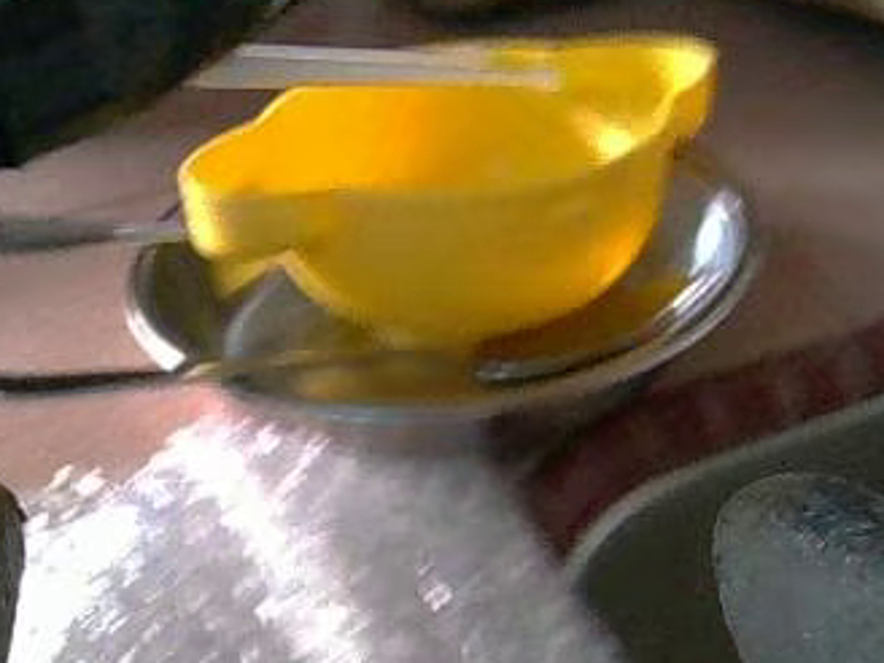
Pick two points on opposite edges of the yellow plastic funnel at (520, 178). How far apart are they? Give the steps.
Actual size ≈ 12.0 cm
Opposite edges: (219, 262), (697, 130)
Apparent size = sqrt((697 - 219)^2 + (262 - 130)^2) = 496 px
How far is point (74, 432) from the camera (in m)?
0.287
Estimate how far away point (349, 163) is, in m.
0.307
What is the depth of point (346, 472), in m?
0.230
